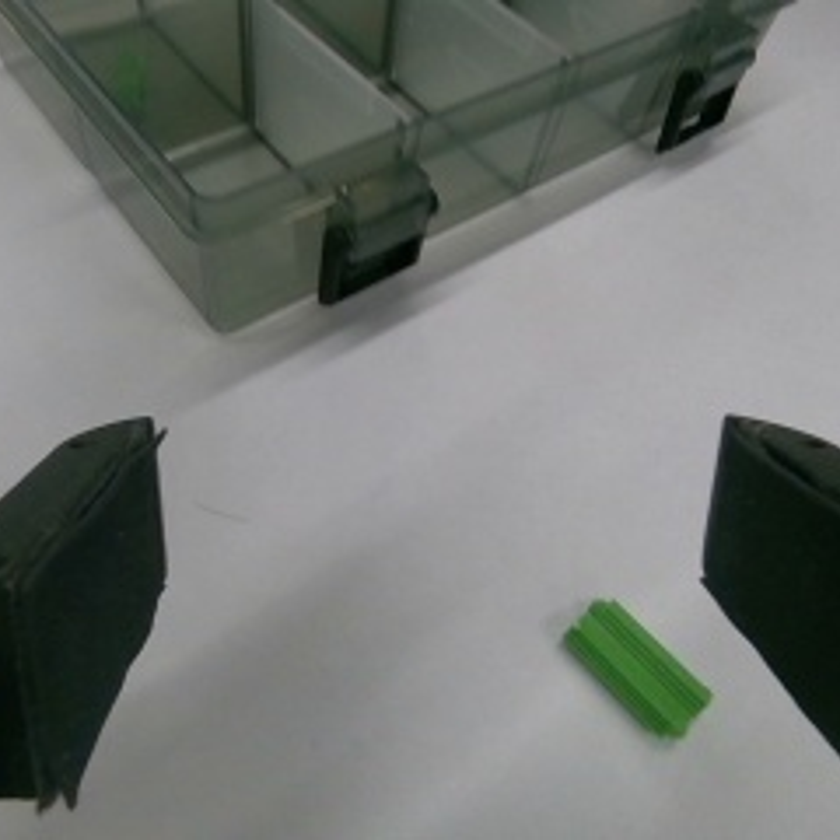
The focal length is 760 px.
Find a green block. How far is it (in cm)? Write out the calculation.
Location: (621, 656)
Edge pixels: (614, 694), (661, 647)
Size in the image = sqrt((661 - 614)^2 + (694 - 647)^2) = 66 px
Actual size ≈ 1.2 cm
Depth = focal length * actual size / size in the image = 760 * 1.2 / 66 = 13.8 cm
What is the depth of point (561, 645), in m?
0.143
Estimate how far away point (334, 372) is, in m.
0.173
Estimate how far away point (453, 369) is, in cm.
17.6
